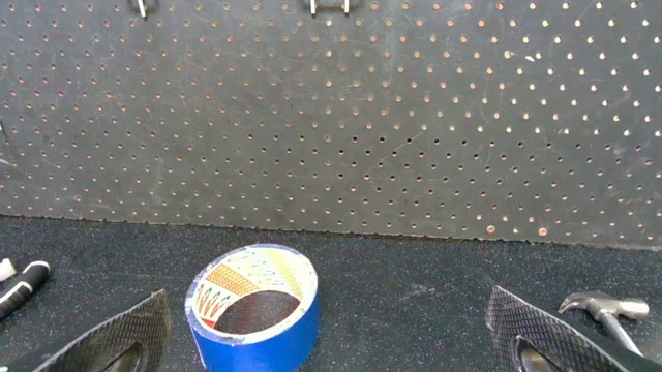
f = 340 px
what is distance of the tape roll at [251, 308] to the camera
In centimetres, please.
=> 28.0 centimetres
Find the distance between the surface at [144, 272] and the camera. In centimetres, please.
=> 31.7 centimetres
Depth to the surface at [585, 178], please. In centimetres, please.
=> 31.3 centimetres
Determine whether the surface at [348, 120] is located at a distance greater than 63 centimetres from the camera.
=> No
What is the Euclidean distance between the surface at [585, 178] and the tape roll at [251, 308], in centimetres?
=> 32.4 centimetres
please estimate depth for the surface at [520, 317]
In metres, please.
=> 0.082 metres
